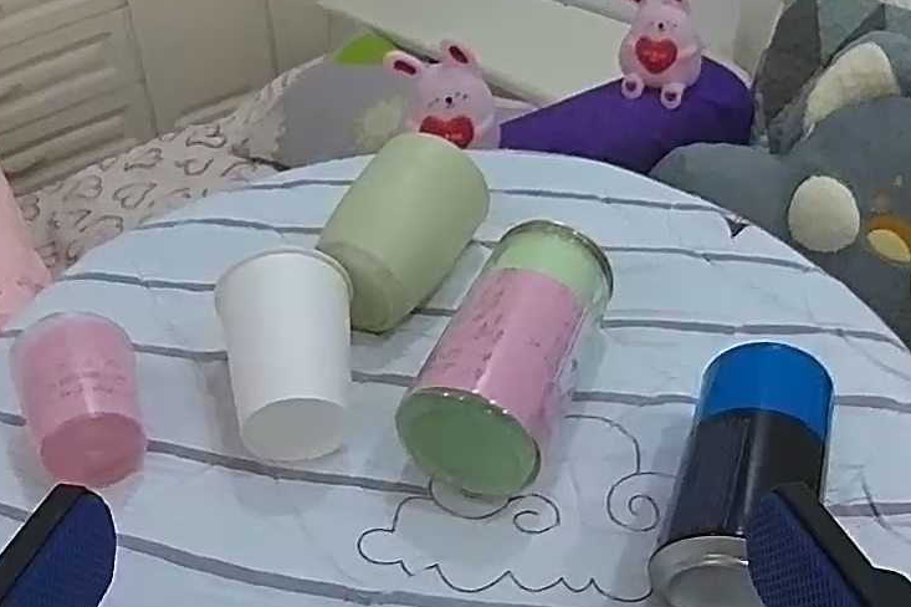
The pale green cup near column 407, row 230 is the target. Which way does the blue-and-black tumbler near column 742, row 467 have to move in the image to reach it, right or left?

Left

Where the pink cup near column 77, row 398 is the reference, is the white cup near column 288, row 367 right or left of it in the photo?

Right

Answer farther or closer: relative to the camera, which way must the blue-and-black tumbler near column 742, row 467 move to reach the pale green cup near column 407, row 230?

Farther

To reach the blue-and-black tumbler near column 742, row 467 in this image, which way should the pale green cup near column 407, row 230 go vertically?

Down

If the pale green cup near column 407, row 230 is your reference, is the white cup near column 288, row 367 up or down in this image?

Down

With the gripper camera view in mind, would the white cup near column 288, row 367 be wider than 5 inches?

No

